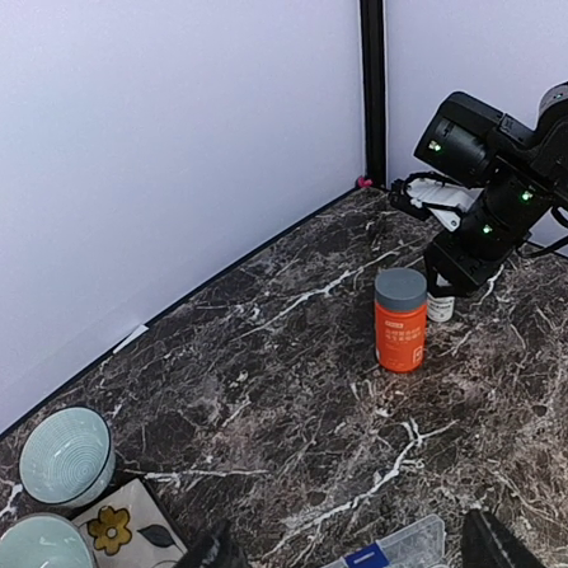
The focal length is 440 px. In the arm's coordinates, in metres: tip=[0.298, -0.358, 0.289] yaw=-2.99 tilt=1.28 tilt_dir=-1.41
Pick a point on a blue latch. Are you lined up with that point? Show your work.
Blue latch: at (369, 559)
Going straight down, the gripper lands: below the image
Gap right in the image: about 0.004 m
Gap up in the image: about 0.051 m
Image right, in the arm's axes = (cos(yaw), sin(yaw)) = (cos(-2.99), sin(-2.99)) = (-0.989, -0.151)
Image up, in the arm's axes = (-sin(yaw), cos(yaw)) = (0.151, -0.989)
Move = gap right * image right + gap up * image up = 0.004 * (-0.989, -0.151) + 0.051 * (0.151, -0.989) = (0.004, -0.051) m
Goal = tip + move = (0.298, -0.358) + (0.004, -0.051) = (0.302, -0.409) m
Length of the move = sqrt(0.004^2 + (-0.051)^2) = 0.051 m
Lined up (within 0.02 m)? 0.051 >= 0.02, so no
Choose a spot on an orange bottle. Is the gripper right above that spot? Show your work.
Orange bottle: at (399, 286)
Going straight down, the gripper lands: below the image
Gap right in the image: about 0.043 m
Gap up in the image: about 0.297 m
Image right, in the arm's axes = (cos(yaw), sin(yaw)) = (cos(-2.99), sin(-2.99)) = (-0.989, -0.151)
Image up, in the arm's axes = (-sin(yaw), cos(yaw)) = (0.151, -0.989)
Move = gap right * image right + gap up * image up = 0.043 * (-0.989, -0.151) + 0.297 * (0.151, -0.989) = (0.002, -0.300) m
Goal = tip + move = (0.298, -0.358) + (0.002, -0.300) = (0.300, -0.658) m
Length of the move = sqrt(0.002^2 + (-0.300)^2) = 0.300 m
Lined up (within 0.02 m)? 0.300 >= 0.02, so no
